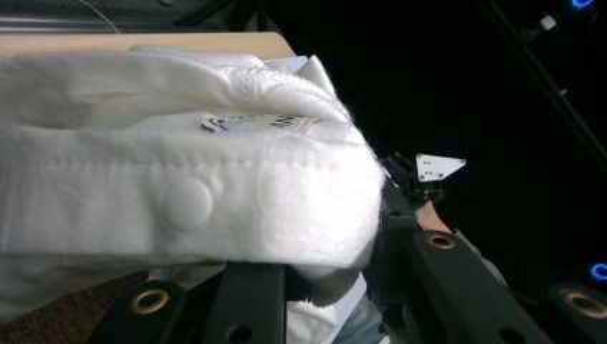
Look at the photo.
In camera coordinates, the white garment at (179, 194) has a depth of 7 cm.
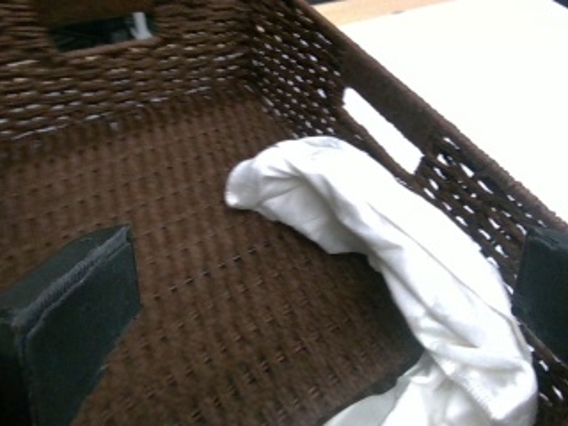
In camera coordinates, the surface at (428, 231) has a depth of 20 cm.
